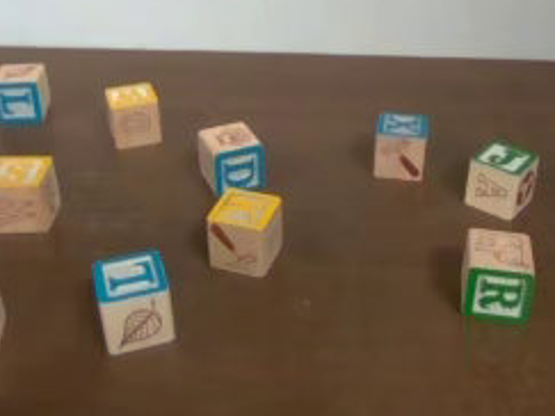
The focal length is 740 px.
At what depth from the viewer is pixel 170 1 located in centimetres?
60.7

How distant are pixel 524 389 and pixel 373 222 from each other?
0.134 m

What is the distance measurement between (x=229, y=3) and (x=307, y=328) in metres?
0.340

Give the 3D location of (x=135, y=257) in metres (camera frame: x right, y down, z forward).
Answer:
(-0.065, 0.022, 0.352)

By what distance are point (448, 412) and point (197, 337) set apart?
4.64 inches

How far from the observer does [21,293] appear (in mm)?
379

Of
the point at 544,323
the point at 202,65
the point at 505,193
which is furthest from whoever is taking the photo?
the point at 202,65

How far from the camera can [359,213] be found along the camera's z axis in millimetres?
434

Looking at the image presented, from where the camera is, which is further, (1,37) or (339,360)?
(1,37)

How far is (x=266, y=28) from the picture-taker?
616 millimetres

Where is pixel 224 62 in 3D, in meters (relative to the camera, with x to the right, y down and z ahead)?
(-0.043, -0.120, 0.610)

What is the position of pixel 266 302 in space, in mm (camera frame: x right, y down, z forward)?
(-5, 46, 371)

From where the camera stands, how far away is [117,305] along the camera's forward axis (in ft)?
1.084

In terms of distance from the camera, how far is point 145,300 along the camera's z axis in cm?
33.4

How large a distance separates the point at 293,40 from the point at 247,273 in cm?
29.2

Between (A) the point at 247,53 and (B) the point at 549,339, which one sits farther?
(A) the point at 247,53

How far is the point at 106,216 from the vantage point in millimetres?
434

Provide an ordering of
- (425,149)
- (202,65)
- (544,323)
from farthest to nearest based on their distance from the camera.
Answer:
(202,65) > (425,149) > (544,323)

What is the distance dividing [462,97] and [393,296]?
238 mm

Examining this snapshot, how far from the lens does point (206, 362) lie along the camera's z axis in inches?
13.35

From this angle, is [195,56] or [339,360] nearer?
[339,360]

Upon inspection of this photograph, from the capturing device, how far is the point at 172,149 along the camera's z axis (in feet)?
1.628

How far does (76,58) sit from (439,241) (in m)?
0.362
